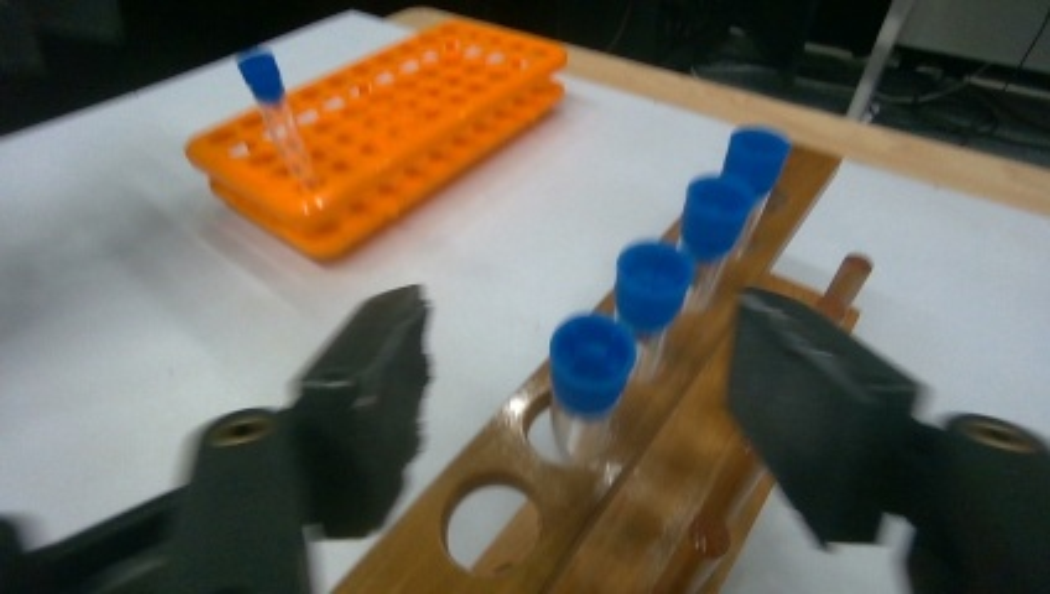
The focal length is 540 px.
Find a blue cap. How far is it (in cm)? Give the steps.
Pixel: (593, 342)
Edge pixels: (593, 315), (593, 414)
Span in pixels = 414 - 315 = 99 px
Real span ≈ 1.9 cm
Depth = focal length * real span / span in pixels = 540 * 1.9 / 99 = 10.4 cm
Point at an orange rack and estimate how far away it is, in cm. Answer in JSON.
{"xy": [402, 117], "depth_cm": 33.1}
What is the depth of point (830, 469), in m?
0.068
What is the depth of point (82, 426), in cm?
24.2
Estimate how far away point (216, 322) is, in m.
0.283
